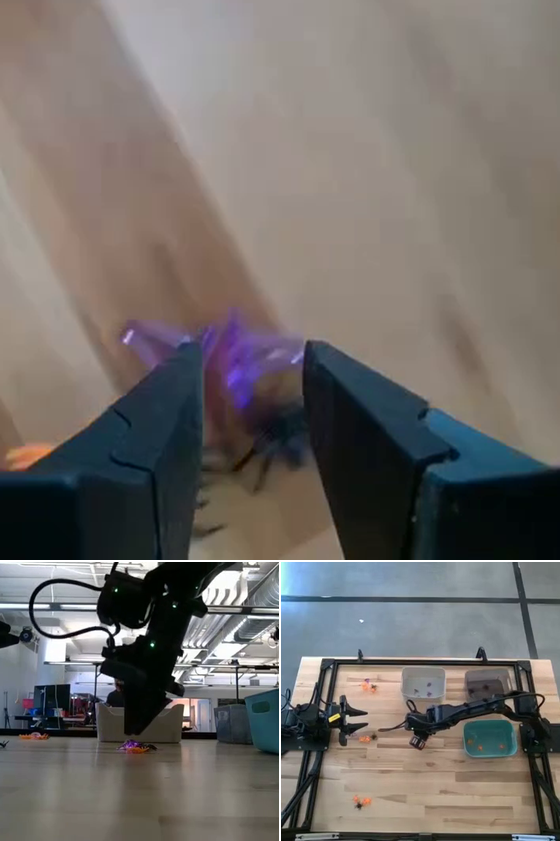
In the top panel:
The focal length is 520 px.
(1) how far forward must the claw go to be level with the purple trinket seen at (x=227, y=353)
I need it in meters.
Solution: 0.020 m
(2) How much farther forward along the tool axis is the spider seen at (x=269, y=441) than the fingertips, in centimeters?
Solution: 1.2 cm
